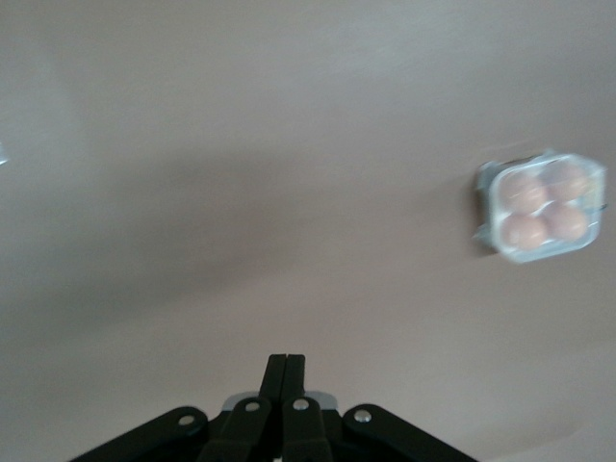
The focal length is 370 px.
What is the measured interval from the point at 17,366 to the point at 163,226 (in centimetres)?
24.1

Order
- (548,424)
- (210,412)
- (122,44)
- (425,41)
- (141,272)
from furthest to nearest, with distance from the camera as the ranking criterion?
(548,424)
(210,412)
(141,272)
(425,41)
(122,44)

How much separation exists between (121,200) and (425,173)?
32.3 centimetres

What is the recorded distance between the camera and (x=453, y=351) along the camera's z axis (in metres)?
0.490

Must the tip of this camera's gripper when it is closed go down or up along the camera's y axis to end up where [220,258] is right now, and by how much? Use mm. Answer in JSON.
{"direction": "up", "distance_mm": 37}

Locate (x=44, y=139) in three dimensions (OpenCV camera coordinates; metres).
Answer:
(-0.254, -0.092, 0.353)

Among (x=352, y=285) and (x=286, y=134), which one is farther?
(x=352, y=285)

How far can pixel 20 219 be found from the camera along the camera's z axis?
37.3 centimetres

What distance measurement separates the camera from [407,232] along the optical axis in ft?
1.406

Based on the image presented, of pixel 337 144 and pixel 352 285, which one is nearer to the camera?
pixel 337 144

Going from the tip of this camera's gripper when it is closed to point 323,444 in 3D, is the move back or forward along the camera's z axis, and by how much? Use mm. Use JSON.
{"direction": "back", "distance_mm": 72}

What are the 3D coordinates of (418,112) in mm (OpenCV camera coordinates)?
(112, -128, 387)

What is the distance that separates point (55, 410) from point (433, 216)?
507 mm

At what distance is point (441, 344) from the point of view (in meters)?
0.484

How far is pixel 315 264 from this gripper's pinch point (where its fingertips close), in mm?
265

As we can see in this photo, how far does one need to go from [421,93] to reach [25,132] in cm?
38.7

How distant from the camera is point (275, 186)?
0.394 meters

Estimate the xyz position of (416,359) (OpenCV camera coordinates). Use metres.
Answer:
(0.138, 0.163, 0.487)

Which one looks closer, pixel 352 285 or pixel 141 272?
pixel 141 272

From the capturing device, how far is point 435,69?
1.233 feet

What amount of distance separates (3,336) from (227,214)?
28.6 cm

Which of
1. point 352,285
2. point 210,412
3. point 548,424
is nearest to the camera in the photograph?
point 352,285

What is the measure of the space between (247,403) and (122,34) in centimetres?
35.2

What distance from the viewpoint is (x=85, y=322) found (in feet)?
1.366

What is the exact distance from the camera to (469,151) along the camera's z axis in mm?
407

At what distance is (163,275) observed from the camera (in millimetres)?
410

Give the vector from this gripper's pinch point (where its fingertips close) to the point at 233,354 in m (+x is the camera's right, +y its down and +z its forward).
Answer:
(-0.084, 0.083, 0.288)
